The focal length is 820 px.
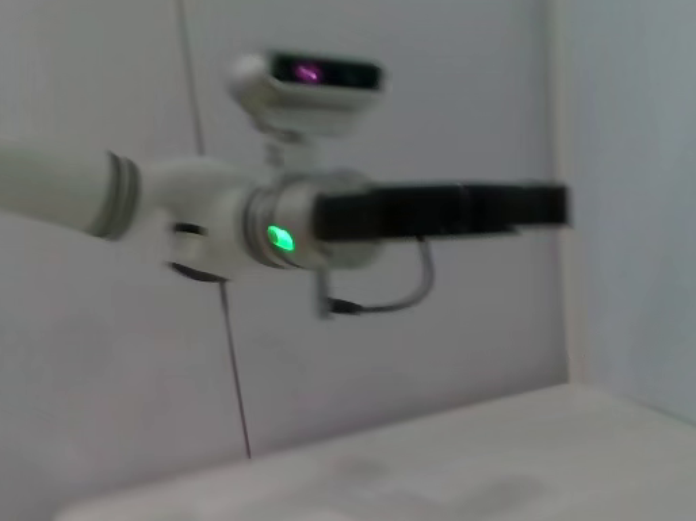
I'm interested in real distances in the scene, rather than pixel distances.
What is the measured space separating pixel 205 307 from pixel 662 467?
1.533 feet

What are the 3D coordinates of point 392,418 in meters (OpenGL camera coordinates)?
(0.051, -0.184, -0.946)

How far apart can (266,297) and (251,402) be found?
118 millimetres

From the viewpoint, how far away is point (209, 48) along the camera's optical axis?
79.0 cm

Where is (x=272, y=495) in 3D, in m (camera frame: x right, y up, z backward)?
(-0.070, -0.220, -0.758)

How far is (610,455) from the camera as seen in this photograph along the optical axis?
789 millimetres

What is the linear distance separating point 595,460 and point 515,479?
84 mm

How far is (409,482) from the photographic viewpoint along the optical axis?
765 millimetres

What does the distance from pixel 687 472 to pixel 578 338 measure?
25.6 centimetres

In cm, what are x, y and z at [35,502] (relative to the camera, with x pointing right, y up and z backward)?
(-31.5, -24.5, -82.3)

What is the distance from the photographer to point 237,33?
79.6 cm

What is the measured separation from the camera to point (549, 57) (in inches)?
36.11

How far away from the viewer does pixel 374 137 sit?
2.844 ft

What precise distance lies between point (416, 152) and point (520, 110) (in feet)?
0.427

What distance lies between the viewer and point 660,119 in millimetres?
814

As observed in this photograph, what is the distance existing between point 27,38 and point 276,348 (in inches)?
15.20

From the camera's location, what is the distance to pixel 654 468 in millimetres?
754

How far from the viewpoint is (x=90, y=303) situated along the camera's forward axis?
2.641 feet
